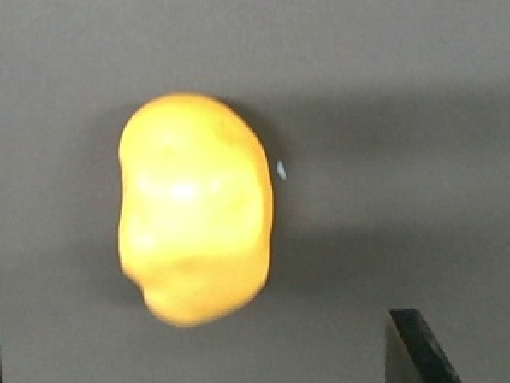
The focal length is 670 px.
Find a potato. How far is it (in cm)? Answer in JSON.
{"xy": [194, 231], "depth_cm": 25.3}
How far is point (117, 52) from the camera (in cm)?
28.9
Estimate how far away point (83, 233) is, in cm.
30.1
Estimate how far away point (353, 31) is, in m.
0.289
